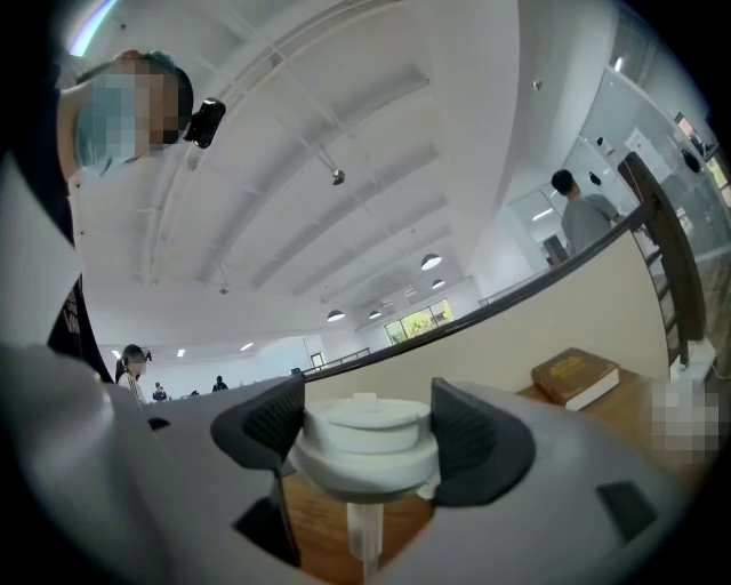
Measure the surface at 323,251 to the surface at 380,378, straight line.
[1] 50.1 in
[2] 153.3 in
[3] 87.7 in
2
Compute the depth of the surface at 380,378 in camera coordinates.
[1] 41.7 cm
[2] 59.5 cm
2
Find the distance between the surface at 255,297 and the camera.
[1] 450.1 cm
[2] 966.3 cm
1
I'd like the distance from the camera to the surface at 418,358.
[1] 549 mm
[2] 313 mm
1
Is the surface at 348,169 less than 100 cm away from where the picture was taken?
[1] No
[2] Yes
1
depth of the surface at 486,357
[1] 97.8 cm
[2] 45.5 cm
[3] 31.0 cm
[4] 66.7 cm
2
